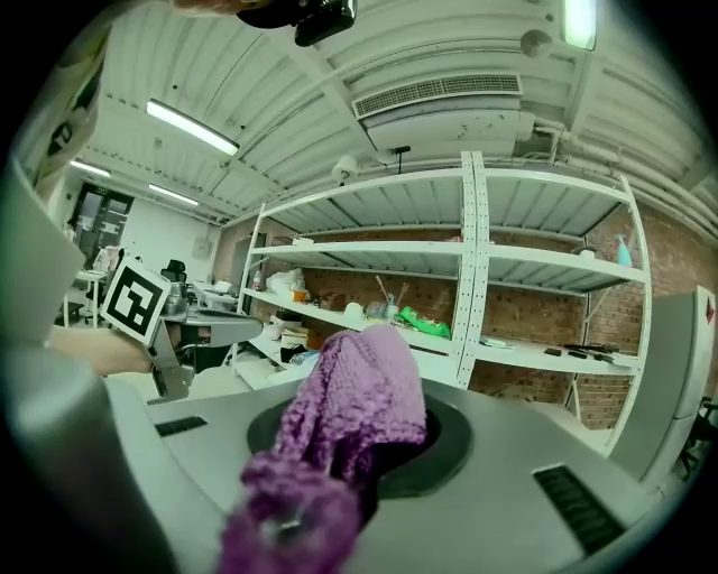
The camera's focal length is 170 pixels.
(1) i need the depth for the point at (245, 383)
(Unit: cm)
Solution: 141.7 centimeters
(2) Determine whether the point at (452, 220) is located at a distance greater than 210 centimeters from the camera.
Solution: No
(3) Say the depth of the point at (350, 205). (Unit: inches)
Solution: 50.9 inches
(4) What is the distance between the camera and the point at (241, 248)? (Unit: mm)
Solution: 2308 millimeters
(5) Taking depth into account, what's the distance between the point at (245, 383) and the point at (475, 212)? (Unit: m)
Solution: 2.320 meters
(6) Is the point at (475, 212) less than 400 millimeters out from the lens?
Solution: No
